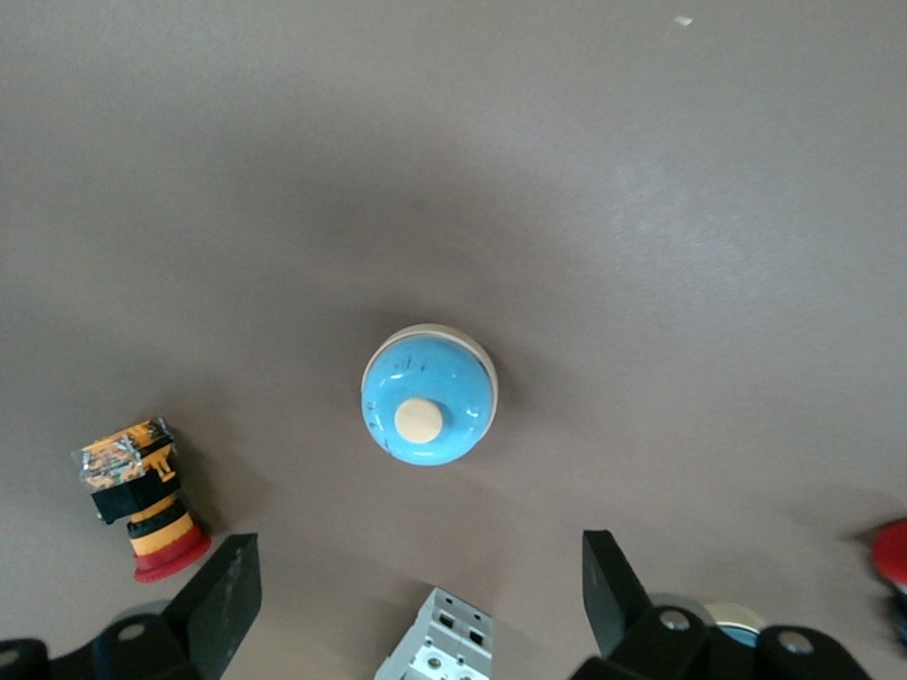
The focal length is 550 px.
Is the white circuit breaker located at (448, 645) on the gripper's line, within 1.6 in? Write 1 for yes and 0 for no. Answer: 0
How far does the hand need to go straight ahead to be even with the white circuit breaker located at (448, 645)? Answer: About 8.7 cm
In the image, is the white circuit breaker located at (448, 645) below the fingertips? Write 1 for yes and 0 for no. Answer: 1
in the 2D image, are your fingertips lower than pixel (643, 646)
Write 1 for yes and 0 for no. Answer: 0
